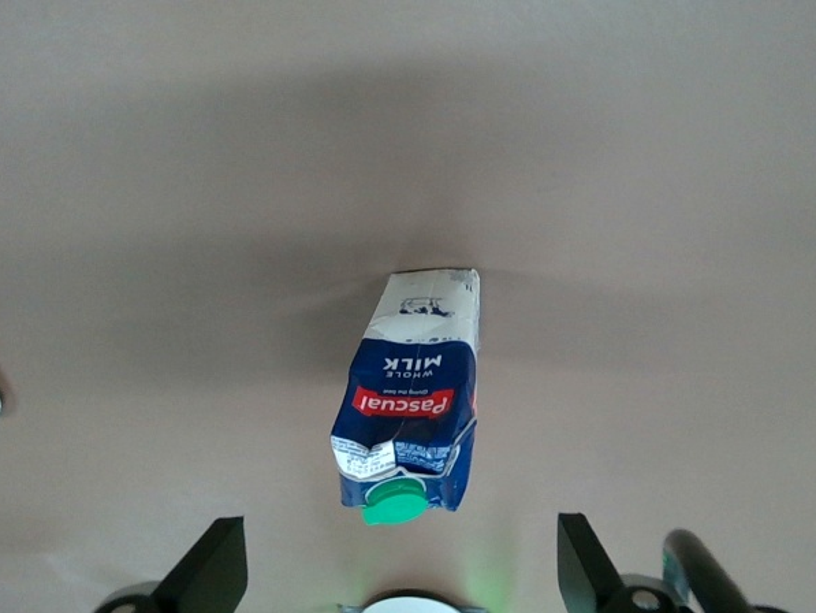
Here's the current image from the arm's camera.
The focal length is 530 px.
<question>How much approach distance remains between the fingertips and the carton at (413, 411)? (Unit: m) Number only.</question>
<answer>0.124</answer>
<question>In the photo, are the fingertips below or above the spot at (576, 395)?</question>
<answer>below</answer>
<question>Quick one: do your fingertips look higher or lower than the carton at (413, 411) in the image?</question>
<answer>lower</answer>
